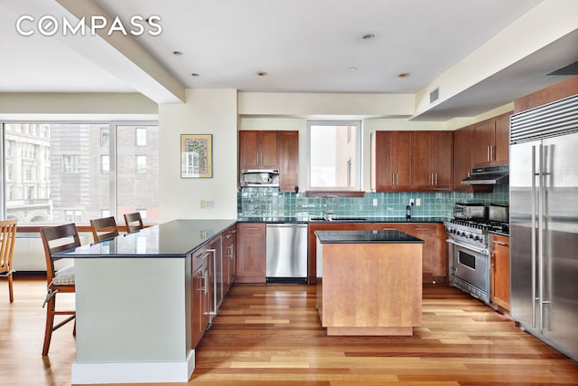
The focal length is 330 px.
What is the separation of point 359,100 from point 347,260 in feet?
9.31

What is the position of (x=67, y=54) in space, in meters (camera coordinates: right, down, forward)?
(-2.36, -1.48, 3.51)

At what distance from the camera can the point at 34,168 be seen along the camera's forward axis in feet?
17.3

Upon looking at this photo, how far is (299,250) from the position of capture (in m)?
4.66

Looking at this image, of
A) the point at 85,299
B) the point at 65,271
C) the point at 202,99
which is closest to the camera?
the point at 85,299

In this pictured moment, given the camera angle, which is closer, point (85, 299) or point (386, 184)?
point (85, 299)

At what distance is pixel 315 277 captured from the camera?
15.3 ft

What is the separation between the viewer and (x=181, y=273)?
7.45 feet

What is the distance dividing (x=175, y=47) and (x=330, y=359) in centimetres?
320

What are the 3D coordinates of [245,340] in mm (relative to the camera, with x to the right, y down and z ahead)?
(-378, 1291, 2876)

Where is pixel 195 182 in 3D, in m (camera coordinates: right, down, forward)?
(-1.34, -0.16, 4.72)

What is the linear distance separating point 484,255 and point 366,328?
1.76m

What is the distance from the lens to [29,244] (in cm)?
496

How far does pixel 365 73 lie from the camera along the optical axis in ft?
13.2

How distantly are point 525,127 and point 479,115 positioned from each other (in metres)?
2.01

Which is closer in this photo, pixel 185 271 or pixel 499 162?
pixel 185 271

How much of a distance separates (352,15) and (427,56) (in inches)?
48.9

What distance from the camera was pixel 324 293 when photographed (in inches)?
116

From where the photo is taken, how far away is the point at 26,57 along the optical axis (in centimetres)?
361

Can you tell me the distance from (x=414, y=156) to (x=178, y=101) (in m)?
3.53

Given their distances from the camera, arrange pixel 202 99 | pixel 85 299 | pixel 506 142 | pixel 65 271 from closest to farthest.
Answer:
pixel 85 299 → pixel 65 271 → pixel 506 142 → pixel 202 99

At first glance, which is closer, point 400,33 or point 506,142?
point 400,33

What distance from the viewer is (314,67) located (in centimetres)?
383
